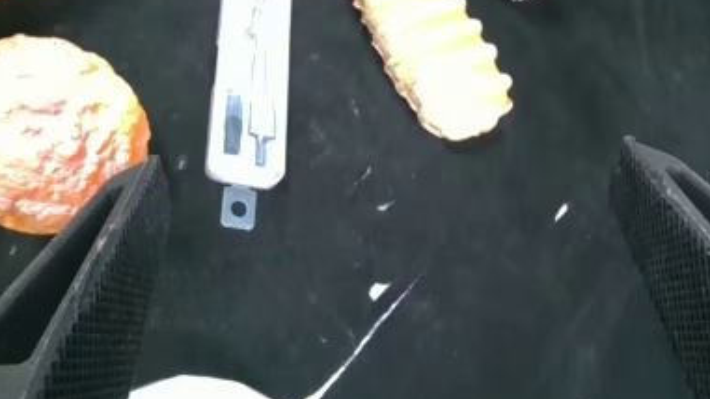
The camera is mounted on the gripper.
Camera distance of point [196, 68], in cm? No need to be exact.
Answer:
Around 29 centimeters.
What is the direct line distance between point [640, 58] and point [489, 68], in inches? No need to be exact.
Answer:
It's about 8 inches.
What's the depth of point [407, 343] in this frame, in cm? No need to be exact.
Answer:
The depth is 29 centimeters.
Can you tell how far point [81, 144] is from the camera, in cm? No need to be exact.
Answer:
About 20 centimeters.
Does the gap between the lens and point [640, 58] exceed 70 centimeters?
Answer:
no
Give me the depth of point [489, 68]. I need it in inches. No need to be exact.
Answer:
Estimated at 14 inches.
